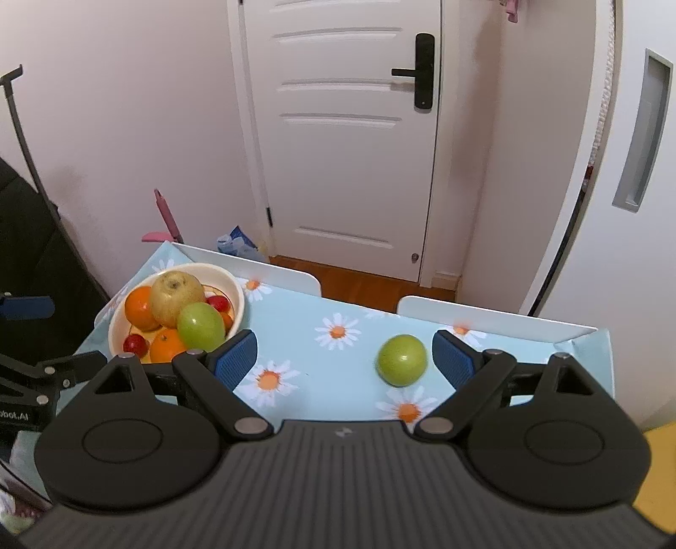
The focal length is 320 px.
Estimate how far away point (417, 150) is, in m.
1.097
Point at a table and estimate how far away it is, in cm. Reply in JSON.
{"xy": [320, 312], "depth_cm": 39.8}
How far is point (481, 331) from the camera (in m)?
0.356
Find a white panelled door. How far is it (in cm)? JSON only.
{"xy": [338, 148], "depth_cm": 120.0}
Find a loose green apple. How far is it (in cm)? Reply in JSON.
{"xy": [402, 360], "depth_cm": 29.2}
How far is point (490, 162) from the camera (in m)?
0.914
